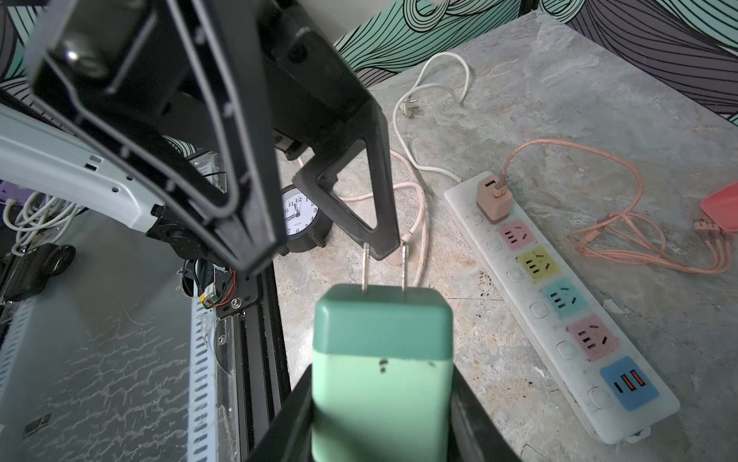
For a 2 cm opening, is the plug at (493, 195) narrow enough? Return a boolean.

False

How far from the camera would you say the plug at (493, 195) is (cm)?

31.3 cm

